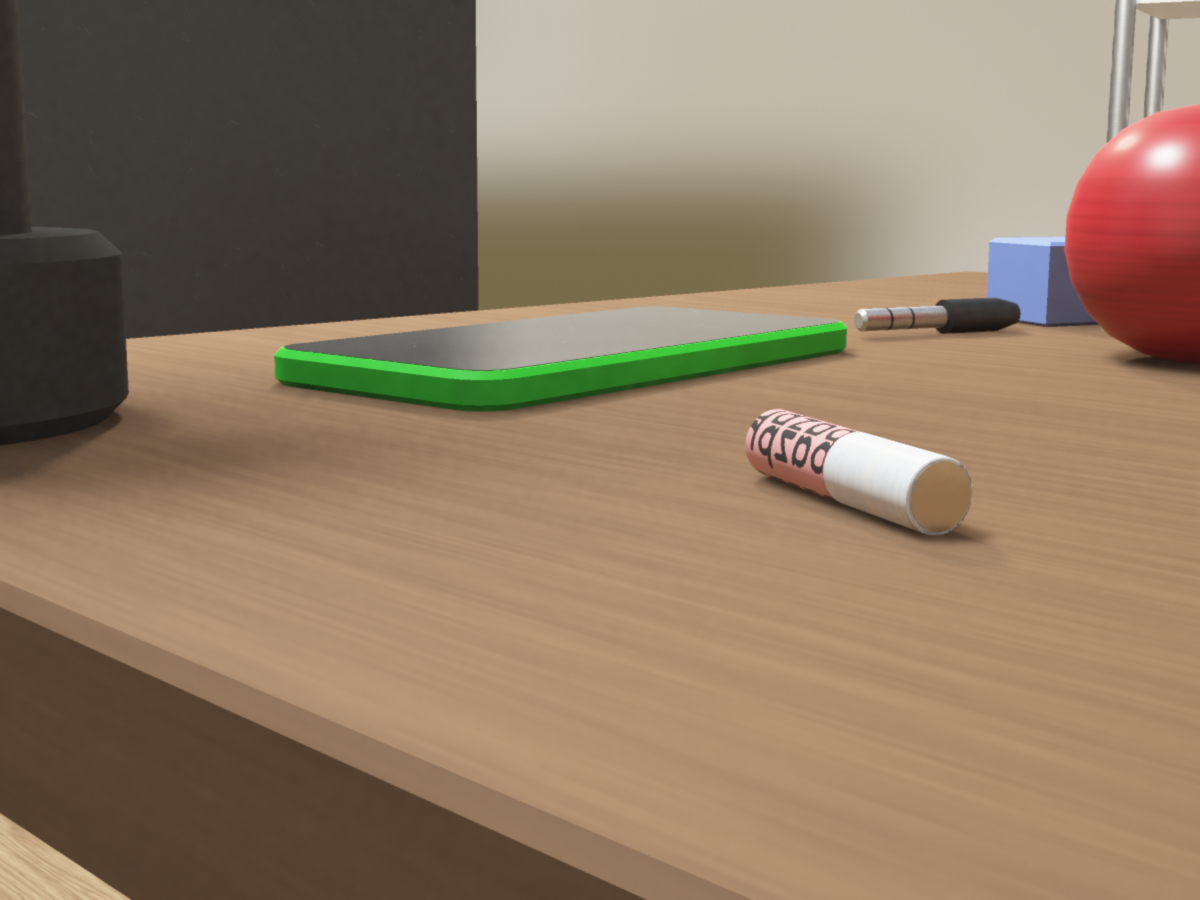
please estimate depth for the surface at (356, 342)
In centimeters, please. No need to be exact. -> 35 cm
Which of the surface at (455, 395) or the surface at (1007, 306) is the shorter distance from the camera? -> the surface at (455, 395)
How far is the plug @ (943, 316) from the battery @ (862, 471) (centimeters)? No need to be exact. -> 25 cm
